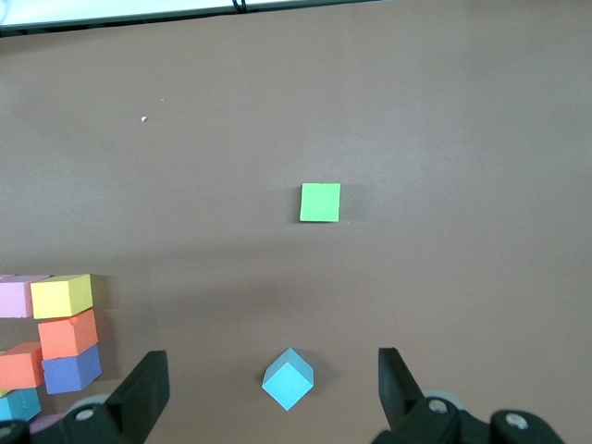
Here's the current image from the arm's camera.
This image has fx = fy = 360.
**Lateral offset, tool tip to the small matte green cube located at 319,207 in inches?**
1.9 in right

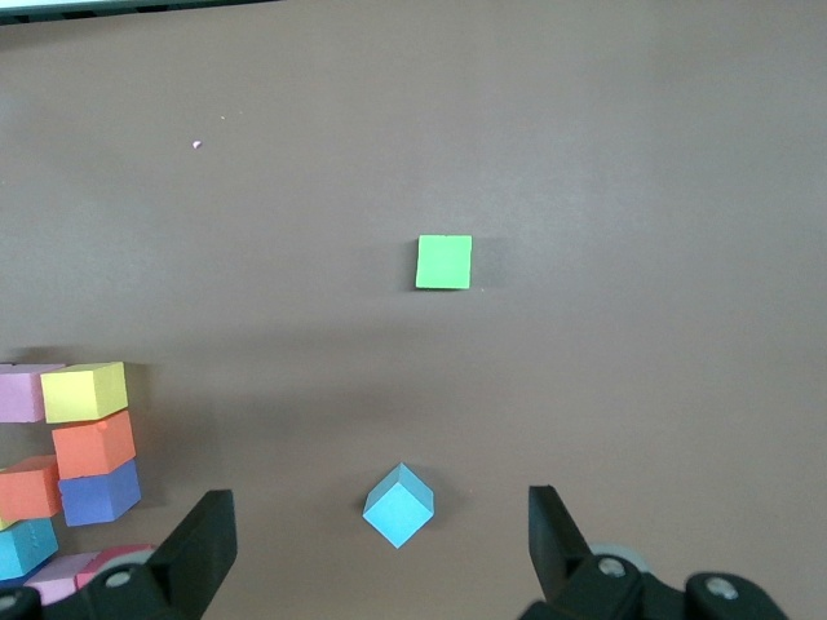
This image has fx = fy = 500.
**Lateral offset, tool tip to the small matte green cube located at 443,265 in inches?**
1.8 in right

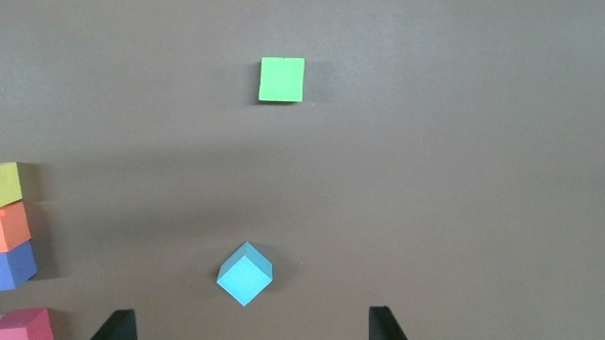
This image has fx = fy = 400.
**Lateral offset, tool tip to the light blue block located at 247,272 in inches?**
1.3 in left

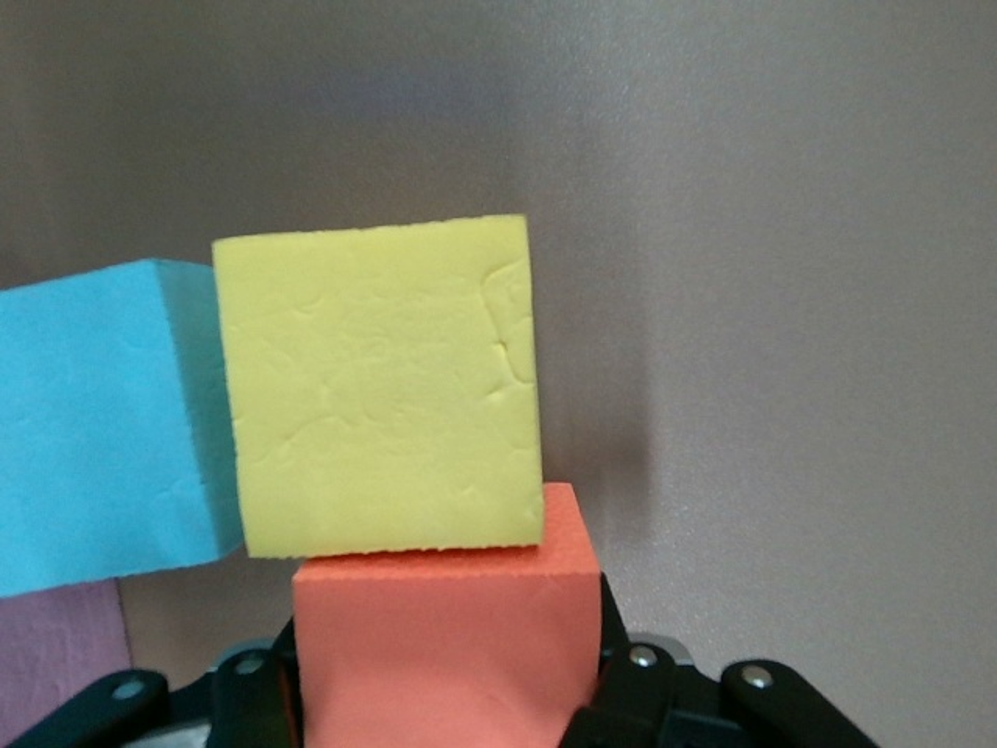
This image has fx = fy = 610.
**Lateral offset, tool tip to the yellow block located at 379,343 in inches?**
0.5 in left

